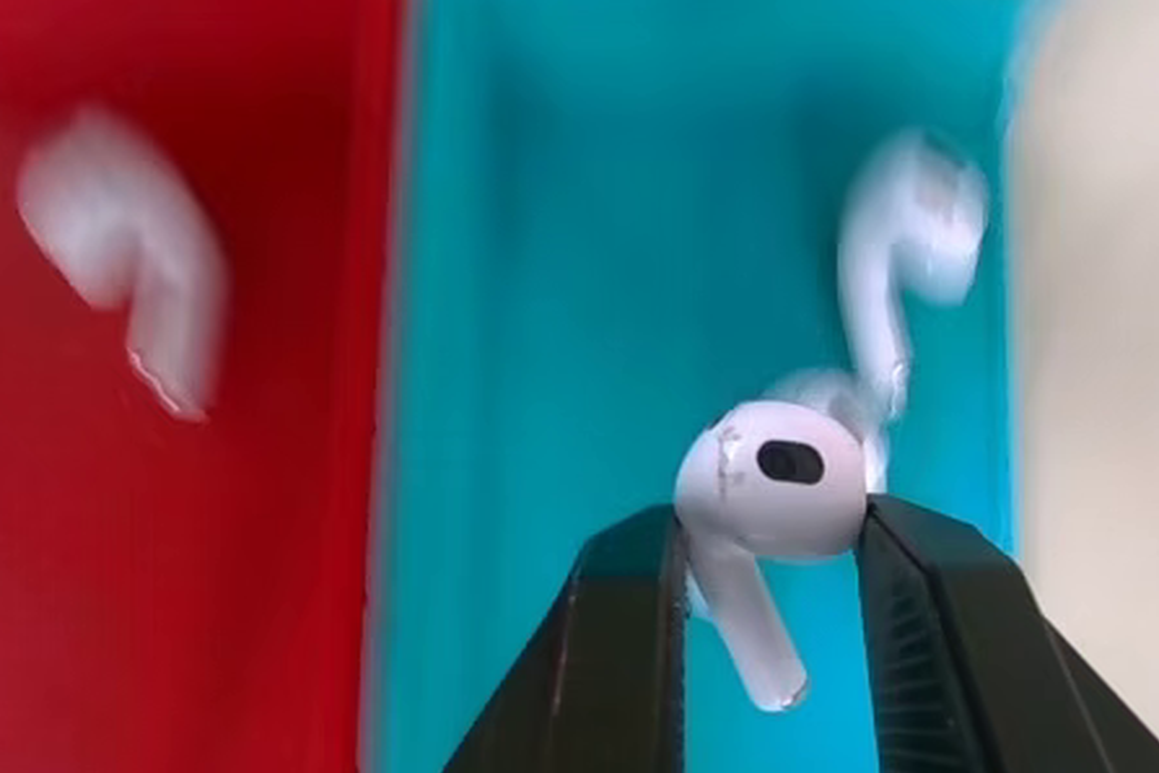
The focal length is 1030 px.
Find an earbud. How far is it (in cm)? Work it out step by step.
Position in the image: (771, 483)
Endpoints: (724, 638), (801, 405)
Size in the image = √((801 - 724)² + (638 - 405)²) = 245 px
Physical size ≈ 2.5 cm
Depth = focal length × physical size / size in the image = 1030 × 2.5 / 245 = 10.5 cm
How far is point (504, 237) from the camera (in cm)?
20.3
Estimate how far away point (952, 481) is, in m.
0.198
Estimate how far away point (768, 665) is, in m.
0.103
